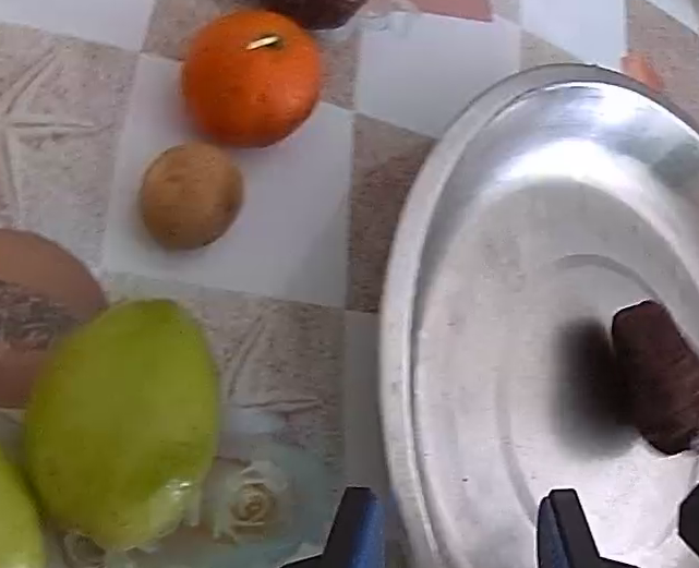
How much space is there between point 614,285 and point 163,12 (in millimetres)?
181

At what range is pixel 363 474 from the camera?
16.9 cm

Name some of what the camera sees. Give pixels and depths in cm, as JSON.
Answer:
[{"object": "steel bowl", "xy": [399, 262], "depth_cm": 15.0}, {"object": "small brown fruit", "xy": [192, 196], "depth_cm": 14.4}, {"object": "long dark wrinkled fruit", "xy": [666, 382], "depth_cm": 20.0}]

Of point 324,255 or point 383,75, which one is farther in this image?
point 383,75

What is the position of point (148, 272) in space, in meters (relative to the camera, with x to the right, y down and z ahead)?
(-0.048, -0.003, 0.155)

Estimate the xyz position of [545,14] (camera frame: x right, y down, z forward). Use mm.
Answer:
(76, -110, 247)

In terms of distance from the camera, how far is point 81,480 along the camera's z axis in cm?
10.8

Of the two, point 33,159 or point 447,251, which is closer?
point 33,159

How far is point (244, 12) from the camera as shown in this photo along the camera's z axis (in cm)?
15.6

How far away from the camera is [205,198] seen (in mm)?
146

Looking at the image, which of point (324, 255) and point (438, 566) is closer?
point (438, 566)

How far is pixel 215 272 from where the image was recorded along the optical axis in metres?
0.164

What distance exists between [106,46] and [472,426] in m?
0.148

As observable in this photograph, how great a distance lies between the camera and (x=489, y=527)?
0.598 ft

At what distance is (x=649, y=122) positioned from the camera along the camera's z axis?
0.747 ft

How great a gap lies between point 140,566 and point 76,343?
0.053 metres

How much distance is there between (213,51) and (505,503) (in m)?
0.148

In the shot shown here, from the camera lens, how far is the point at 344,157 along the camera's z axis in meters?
0.190
